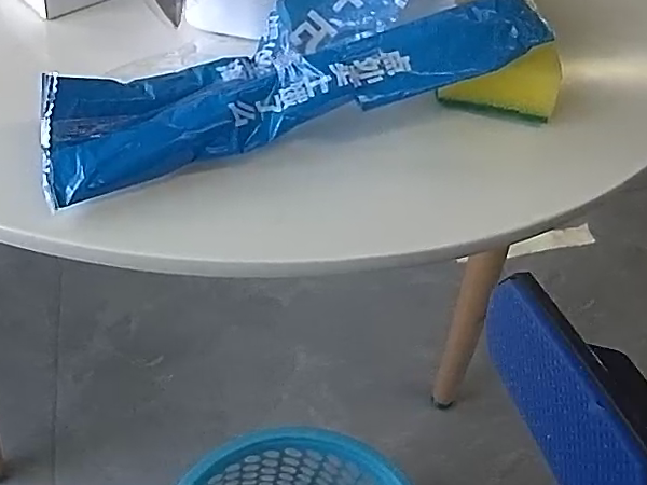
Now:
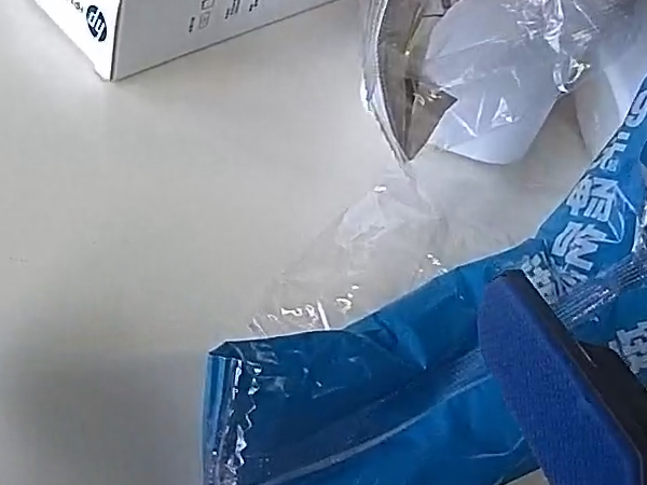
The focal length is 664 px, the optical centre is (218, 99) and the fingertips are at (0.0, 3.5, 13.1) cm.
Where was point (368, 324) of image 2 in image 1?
[129, 82]
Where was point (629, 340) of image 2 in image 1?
[284, 92]
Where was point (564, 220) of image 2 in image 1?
[261, 43]
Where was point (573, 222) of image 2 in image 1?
[263, 43]
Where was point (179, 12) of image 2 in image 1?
out of view
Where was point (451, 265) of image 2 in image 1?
[188, 67]
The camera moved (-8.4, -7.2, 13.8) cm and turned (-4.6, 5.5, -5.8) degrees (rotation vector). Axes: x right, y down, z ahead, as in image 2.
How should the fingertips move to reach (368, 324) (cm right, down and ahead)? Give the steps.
In image 1: (129, 82)
Lens distortion: noticeable, but triangulation still works here
Corrected for the turn = (129, 82) rotated by (4.6, -5.5, 5.8) degrees = (67, 15)
Parallax in y = 15 - 324 = -309 px
Pixels from centre = 15 - 99 = -84 px
Depth = (focal length * move down - pixels from centre * move ahead) / parallax = (664 * (-7.2) - (-84) * 13.8) / (-309) = (-4780.8 - (-1159.2)) / (-309) = -3621.6 / (-309) = 11.7 cm
Right of the camera: about 2.8 cm
Down from the camera: about 4.2 cm
Offset = (right, down, depth) - fingertips = (2.8, 4.2, 11.7) - (0.0, 3.5, 13.1) = (2.8, 0.7, -1.4) cm
Between the fingers? maybe
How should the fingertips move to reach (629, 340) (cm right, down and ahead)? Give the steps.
In image 1: (284, 92)
Lens distortion: too large to triangulate
Depth: about 11.2 cm
Right of the camera: about 8.5 cm
Down from the camera: about 5.0 cm
Offset = (right, down, depth) - fingertips = (8.5, 5.0, 11.2) - (0.0, 3.5, 13.1) = (8.5, 1.5, -1.9) cm
Between the fingers? no
